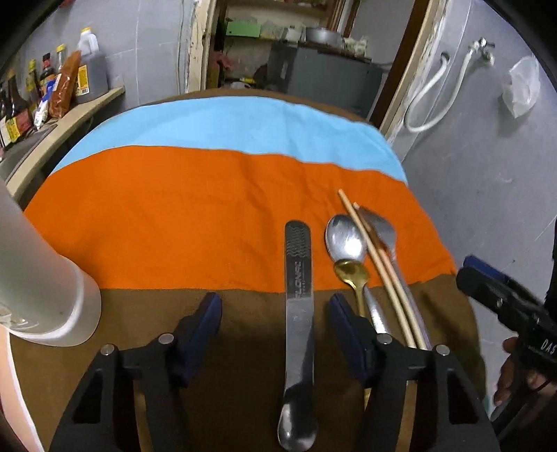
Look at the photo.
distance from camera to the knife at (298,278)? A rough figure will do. 14 cm
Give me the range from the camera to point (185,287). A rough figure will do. 12 cm
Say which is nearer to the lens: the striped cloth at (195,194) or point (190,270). point (190,270)
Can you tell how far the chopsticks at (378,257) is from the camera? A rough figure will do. 16 cm
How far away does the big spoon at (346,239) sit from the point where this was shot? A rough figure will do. 16 cm
